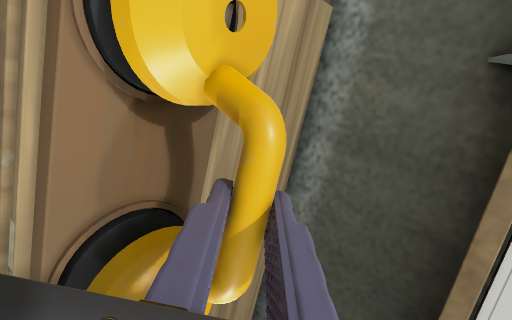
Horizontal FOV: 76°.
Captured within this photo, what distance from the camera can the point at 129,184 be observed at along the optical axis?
0.252 m

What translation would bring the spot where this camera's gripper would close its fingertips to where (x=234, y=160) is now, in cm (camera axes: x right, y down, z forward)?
(-2.0, -2.6, 16.5)

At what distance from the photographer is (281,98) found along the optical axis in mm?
400

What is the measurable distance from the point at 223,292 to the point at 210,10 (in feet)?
0.518

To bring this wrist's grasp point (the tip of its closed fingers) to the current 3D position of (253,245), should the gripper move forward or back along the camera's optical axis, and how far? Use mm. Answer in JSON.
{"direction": "back", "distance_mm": 22}

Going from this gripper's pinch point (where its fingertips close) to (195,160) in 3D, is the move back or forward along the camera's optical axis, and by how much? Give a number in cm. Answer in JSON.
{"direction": "forward", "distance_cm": 8.9}

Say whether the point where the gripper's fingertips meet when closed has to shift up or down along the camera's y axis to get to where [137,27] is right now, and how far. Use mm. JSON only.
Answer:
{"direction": "up", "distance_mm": 93}

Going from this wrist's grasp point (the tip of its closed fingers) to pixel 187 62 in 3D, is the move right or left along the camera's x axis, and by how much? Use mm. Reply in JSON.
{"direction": "left", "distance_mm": 33}

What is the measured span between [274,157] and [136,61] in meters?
0.091

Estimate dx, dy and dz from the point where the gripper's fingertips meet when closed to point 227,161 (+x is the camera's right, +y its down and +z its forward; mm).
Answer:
(-27, -25, 156)

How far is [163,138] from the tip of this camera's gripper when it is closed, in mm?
98

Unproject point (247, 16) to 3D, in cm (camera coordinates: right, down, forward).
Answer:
(-0.5, -8.6, 19.7)

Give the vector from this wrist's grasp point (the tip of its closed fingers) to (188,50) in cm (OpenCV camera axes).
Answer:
(-3.1, -8.4, -3.3)

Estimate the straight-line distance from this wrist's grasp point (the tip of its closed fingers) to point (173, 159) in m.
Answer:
0.099

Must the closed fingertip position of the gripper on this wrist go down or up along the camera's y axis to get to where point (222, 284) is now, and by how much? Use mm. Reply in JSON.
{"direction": "down", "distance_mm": 45}

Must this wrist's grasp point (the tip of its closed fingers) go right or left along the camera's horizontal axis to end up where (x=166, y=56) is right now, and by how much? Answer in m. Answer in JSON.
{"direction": "left", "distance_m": 0.043}

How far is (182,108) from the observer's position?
0.266 metres

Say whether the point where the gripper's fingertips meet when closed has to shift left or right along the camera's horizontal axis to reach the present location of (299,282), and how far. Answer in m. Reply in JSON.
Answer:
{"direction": "right", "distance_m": 0.019}

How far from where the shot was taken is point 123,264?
8.47 inches

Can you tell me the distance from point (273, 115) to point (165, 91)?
2.67 inches
